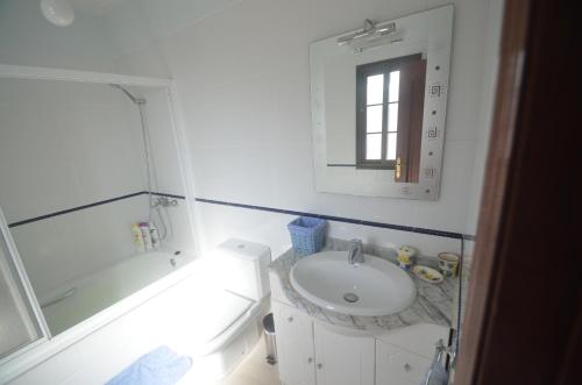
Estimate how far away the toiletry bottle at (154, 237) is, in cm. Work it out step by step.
Edges: (152, 223), (156, 247)
Actual size ~ 24.6 cm
Apparent size = sqrt((156 - 152)**2 + (247 - 223)**2) = 24 px
Focal length ~ 240 px
Depth = focal length * actual size / apparent size = 240 * 24.6 / 24 = 246.0 cm
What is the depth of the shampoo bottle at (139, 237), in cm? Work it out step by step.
Edges: (134, 223), (142, 251)
Actual size ~ 28.0 cm
Apparent size = sqrt((142 - 134)**2 + (251 - 223)**2) = 29 px
Depth = focal length * actual size / apparent size = 240 * 28.0 / 29 = 231.7 cm
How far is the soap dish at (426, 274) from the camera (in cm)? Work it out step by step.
Edges: (412, 268), (443, 280)
Actual size ~ 15.1 cm
Apparent size = sqrt((443 - 412)**2 + (280 - 268)**2) = 33 px
Depth = focal length * actual size / apparent size = 240 * 15.1 / 33 = 109.8 cm
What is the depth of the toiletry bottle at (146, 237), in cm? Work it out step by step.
Edges: (143, 221), (148, 249)
Actual size ~ 27.6 cm
Apparent size = sqrt((148 - 143)**2 + (249 - 221)**2) = 28 px
Depth = focal length * actual size / apparent size = 240 * 27.6 / 28 = 236.6 cm
